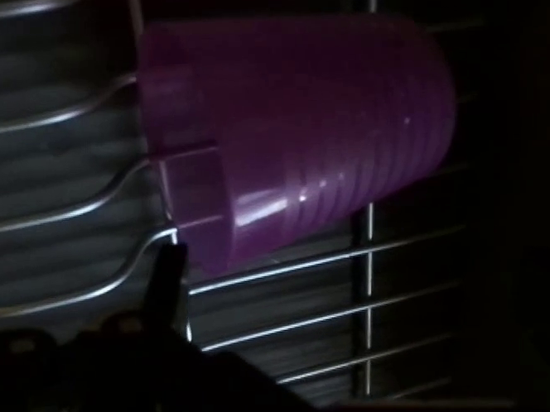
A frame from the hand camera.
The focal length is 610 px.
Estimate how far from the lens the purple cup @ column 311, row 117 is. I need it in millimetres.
around 162 millimetres
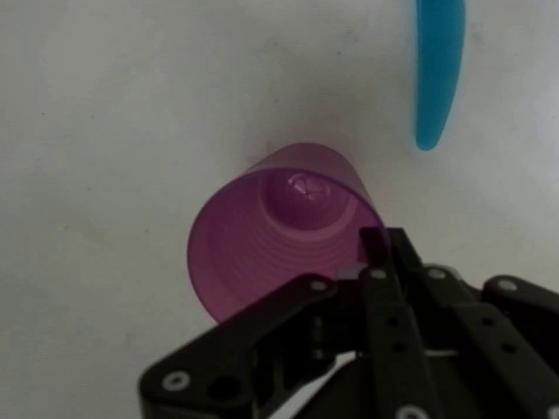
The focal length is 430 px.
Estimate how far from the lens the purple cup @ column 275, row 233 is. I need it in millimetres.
around 220 millimetres
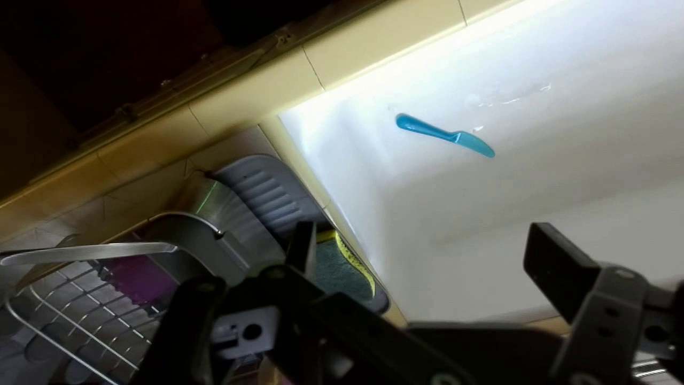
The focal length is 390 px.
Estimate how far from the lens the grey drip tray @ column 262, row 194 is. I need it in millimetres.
around 464 millimetres
